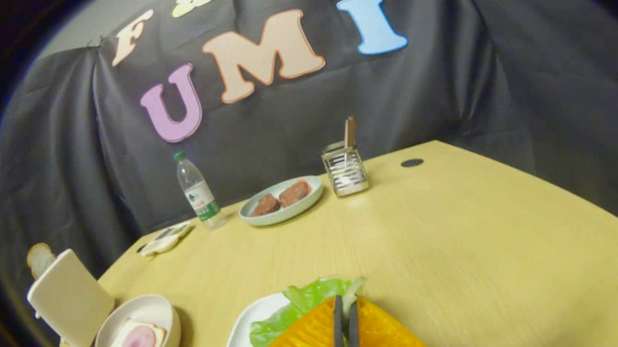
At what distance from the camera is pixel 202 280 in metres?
0.363

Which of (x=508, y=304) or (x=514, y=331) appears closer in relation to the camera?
(x=514, y=331)

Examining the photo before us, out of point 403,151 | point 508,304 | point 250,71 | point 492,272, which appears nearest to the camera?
point 508,304

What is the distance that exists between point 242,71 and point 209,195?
1.724 ft

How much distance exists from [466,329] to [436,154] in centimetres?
55.0

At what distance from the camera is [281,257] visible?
0.357 m

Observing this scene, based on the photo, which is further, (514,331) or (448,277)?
(448,277)

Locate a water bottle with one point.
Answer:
(197, 190)

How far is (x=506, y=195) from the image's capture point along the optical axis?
0.275 meters

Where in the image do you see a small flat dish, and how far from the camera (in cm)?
(165, 239), 63.0 cm

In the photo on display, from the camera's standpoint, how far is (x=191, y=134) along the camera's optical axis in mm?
902

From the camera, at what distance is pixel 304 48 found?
75.5cm

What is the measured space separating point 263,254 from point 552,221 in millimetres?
442

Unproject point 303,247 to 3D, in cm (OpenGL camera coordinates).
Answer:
(-1.1, -13.3, -36.5)

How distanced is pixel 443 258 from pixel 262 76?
0.840 metres

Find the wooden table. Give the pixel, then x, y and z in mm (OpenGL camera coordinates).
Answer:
[463,241], at (179, -87, -231)

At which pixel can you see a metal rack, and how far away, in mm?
(345,168), 513 mm

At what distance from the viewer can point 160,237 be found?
0.683m

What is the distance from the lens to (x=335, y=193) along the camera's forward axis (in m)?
0.516

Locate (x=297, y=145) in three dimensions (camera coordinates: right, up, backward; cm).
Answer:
(-4.3, 11.5, -87.1)

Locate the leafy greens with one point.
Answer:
(307, 300)

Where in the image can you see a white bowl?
[139, 338]

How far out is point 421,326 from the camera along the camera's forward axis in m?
0.145
